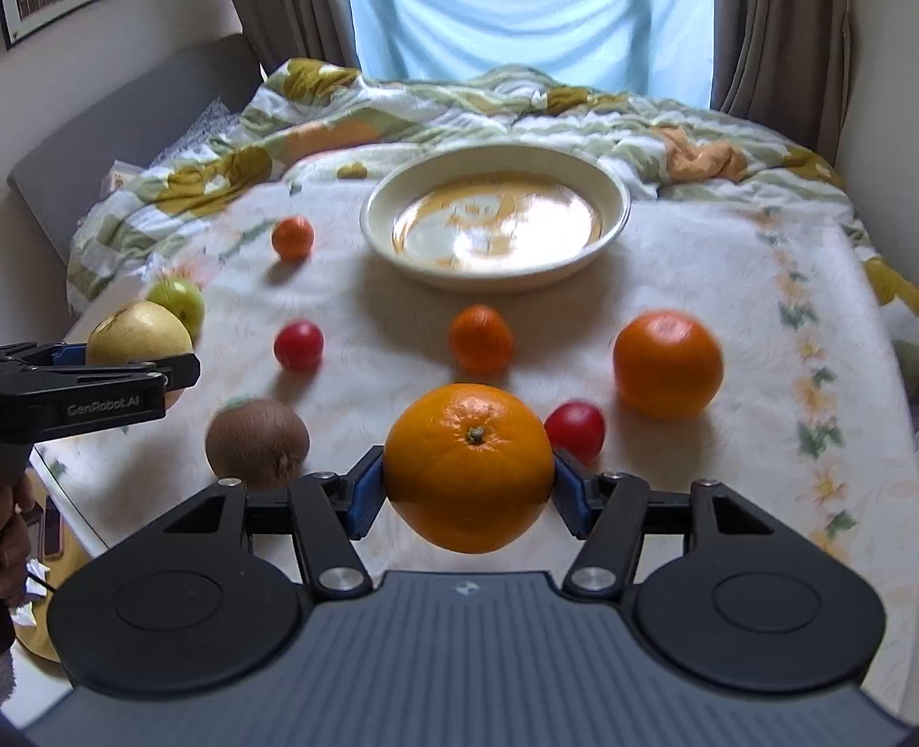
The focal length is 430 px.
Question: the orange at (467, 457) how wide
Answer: around 5.0 cm

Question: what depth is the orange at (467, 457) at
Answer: around 11.0 cm

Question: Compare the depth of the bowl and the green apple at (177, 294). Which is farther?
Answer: the bowl

